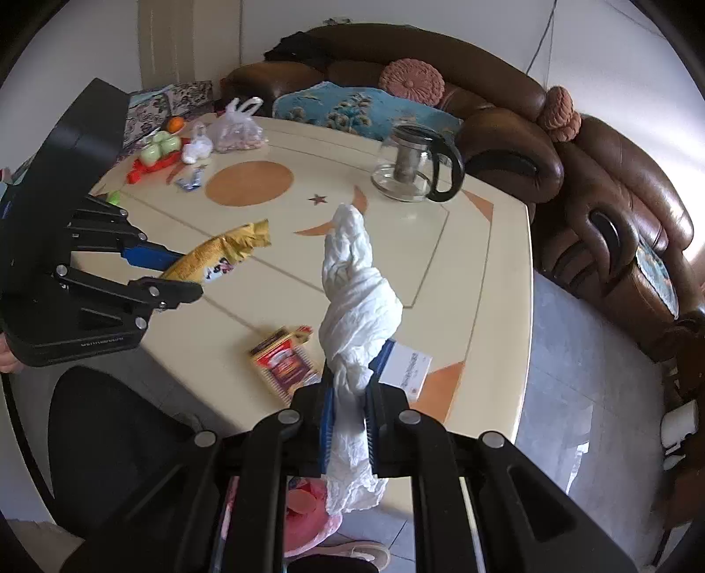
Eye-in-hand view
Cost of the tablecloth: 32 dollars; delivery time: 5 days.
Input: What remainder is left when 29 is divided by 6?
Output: The remainder is 5.
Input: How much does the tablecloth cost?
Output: The tablecloth costs 32 dollars.
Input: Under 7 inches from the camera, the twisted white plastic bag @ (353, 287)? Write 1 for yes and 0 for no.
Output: 1
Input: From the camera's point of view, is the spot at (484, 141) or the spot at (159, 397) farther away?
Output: the spot at (484, 141)
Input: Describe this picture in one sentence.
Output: Black grippers hold a twisted white item and a shiny gold packet near a cream table with various items on it, with brown sofas behind it.
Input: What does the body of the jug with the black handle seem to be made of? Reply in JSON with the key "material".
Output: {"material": "glass"}
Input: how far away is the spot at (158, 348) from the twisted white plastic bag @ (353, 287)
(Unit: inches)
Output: approx. 13.5 inches
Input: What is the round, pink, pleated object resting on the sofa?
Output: A round cushion
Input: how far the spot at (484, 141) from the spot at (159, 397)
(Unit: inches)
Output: approx. 58.8 inches
